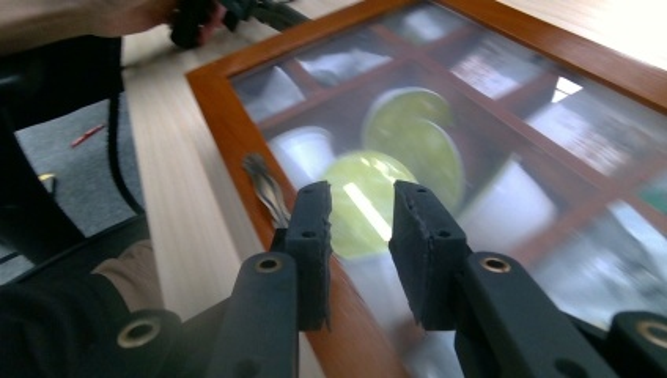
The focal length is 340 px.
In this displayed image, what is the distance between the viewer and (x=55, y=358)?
24.2cm

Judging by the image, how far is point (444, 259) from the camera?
0.074m

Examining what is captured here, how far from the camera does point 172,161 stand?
26.6 centimetres

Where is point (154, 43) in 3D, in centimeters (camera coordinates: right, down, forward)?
(-20.6, -16.8, 39.4)

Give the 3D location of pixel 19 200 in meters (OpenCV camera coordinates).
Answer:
(-0.342, 0.013, 0.370)

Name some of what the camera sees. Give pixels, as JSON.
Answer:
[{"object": "small metal latch", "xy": [266, 189]}]

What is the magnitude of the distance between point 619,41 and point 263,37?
0.316m

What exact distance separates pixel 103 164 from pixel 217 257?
1.379 metres

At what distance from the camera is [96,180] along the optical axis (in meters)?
1.259

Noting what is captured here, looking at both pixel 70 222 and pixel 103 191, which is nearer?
pixel 70 222

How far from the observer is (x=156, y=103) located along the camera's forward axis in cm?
32.0

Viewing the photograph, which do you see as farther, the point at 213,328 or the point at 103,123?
the point at 103,123

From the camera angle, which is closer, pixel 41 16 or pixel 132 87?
pixel 41 16

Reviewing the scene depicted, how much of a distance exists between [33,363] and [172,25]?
31.4 cm

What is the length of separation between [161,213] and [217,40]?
0.226 meters

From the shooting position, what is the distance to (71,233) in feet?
1.414

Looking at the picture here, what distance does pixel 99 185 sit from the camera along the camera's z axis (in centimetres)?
124.2

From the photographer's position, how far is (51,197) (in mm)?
403
